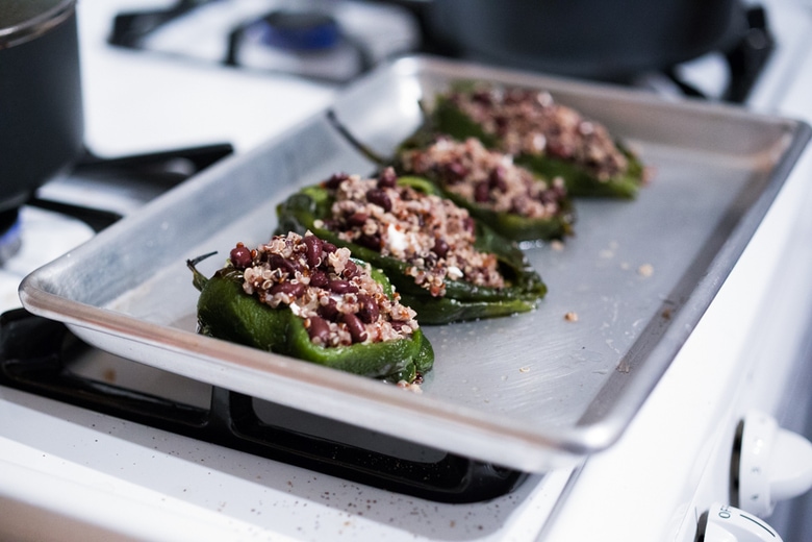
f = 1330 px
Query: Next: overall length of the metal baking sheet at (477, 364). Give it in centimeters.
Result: ~33.1 cm.
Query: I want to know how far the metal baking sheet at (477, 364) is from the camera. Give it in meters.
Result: ~0.571 m.
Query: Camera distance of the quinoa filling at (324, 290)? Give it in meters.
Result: ~0.535 m.
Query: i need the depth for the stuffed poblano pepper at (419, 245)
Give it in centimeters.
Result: ~60.6 cm.
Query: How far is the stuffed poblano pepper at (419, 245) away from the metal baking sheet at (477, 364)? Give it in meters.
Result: ~0.067 m.
